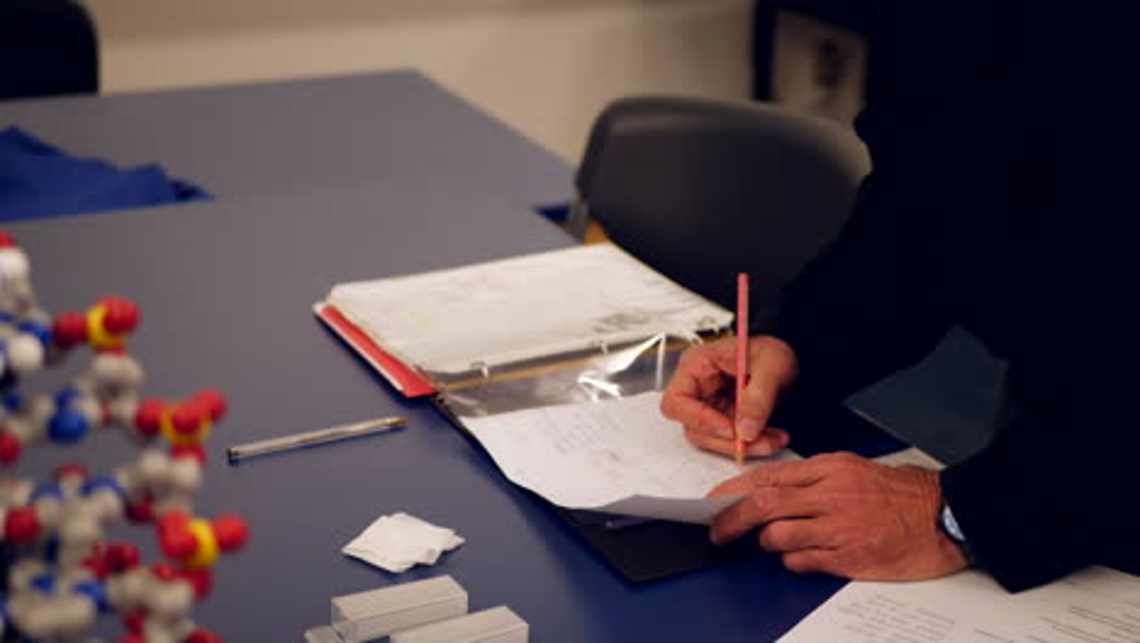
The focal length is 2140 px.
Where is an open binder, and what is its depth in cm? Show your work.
Position in the image: (539, 361)
Opposite edges: (349, 283), (753, 551)
Apparent span = sqrt((753 - 349)^2 + (551 - 283)^2) = 485 px
Physical span: about 39.6 cm
Distance from the camera = focal length * physical span / apparent span = 2140 * 39.6 / 485 = 174.7 cm
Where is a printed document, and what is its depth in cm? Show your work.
Position in the image: (607, 459)
Opposite edges: (464, 425), (797, 456)
Apparent span = sqrt((797 - 464)^2 + (456 - 425)^2) = 334 px
Physical span: about 24.4 cm
Distance from the camera = focal length * physical span / apparent span = 2140 * 24.4 / 334 = 156.3 cm
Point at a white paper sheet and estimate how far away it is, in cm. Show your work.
Position in the image: (522, 308)
Opposite edges: (342, 312), (727, 312)
Apparent span = 727 - 342 = 385 px
Physical span: about 32.3 cm
Distance from the camera = focal length * physical span / apparent span = 2140 * 32.3 / 385 = 179.5 cm
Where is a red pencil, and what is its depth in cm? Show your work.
Position in the image: (741, 356)
Opposite edges: (739, 463), (741, 274)
Apparent span = sqrt((741 - 739)^2 + (463 - 274)^2) = 189 px
Physical span: about 14.2 cm
Distance from the camera = focal length * physical span / apparent span = 2140 * 14.2 / 189 = 160.8 cm
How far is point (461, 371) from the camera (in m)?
1.674
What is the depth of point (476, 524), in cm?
149.1
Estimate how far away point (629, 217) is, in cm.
221.8
